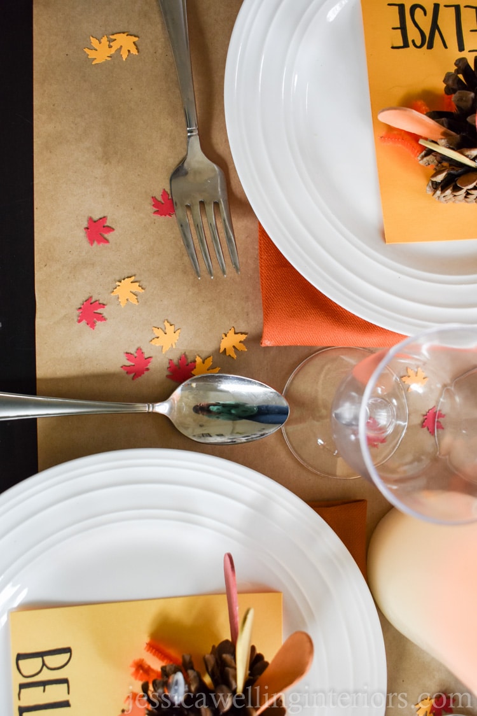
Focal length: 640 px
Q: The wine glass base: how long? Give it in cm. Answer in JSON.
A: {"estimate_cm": 7.0}
